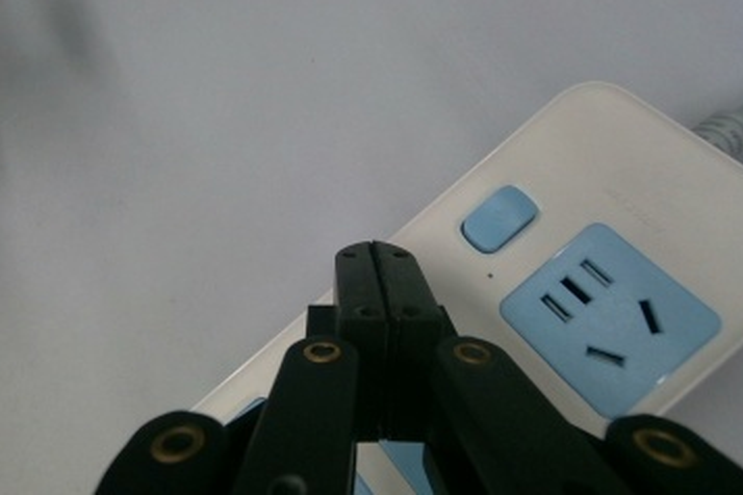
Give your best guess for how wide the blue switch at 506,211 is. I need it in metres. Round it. 0.01
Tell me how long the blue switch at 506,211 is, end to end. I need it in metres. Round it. 0.02
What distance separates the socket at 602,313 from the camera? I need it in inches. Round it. 4
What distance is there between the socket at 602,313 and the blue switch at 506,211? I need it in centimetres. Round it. 3
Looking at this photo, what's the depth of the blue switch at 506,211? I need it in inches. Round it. 5
